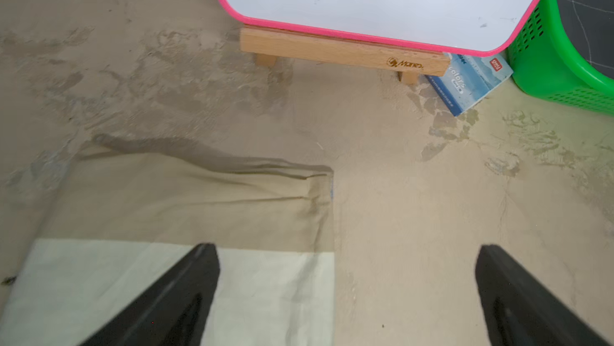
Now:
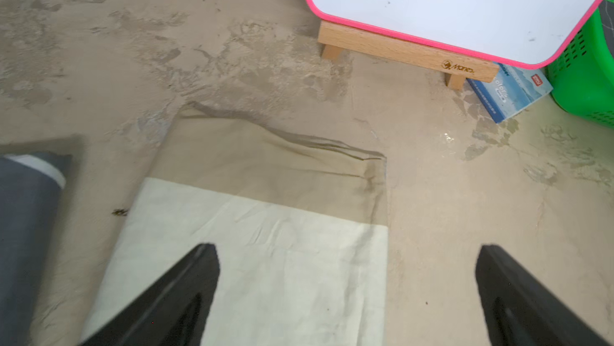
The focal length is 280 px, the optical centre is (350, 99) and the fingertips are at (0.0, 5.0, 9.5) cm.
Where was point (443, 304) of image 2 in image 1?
[402, 324]
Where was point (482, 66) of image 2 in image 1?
[431, 60]
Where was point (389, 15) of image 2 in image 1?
[320, 12]
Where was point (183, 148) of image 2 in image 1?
[83, 196]
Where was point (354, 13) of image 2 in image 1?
[279, 14]
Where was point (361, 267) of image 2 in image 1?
[304, 304]
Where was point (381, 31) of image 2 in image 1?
[315, 31]
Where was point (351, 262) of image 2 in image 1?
[292, 299]
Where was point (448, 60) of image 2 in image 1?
[393, 57]
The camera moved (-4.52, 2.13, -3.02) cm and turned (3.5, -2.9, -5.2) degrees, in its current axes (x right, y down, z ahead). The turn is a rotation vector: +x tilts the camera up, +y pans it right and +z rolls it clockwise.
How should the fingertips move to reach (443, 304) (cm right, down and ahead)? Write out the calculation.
Same point in image 1: (402, 324)
Lens distortion: small
With the camera's turn undone = (402, 324) rotated by (-3.5, 2.9, 5.2) degrees = (397, 361)
Shift in y = 361 − 304 = 57 px
Pixels from centre = 361 − 99 = 262 px
Depth = (focal length × move down − pixels from centre × move ahead) ÷ shift = (280 × 2.13 − 262 × (-3.02)) ÷ 57 = (596.4 − (-791.24)) ÷ 57 = 1387.64 ÷ 57 = 24.3 cm
Right of the camera ≈ 8.2 cm
Down from the camera ≈ 16.7 cm
From the fingertips = (right, down, depth) − fingertips = (8.2, 16.7, 24.3) − (0.0, 5.0, 9.5) = (8.2, 11.7, 14.8) cm
Between the fingers? no
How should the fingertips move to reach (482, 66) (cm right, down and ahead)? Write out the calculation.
Same point in image 1: (431, 60)
Lens distortion: small
With the camera's turn undone = (431, 60) rotated by (-3.5, 2.9, 5.2) degrees = (449, 85)
Shift in x = 449 − 482 = -33 px
Pixels from centre = 449 − 350 = 99 px
Depth = (focal length × move right − pixels from centre × move ahead) ÷ shift = (280 × (-4.52) − 99 × (-3.02)) ÷ (-33) = (-1265.6 − (-298.98)) ÷ (-33) = -966.62 ÷ (-33) = 29.3 cm
Right of the camera ≈ 13.8 cm
Down from the camera ≈ -3.3 cm
From the fingertips = (right, down, depth) − fingertips = (13.8, -3.3, 29.3) − (0.0, 5.0, 9.5) = (13.8, -8.3, 19.8) cm
Between the fingers? no
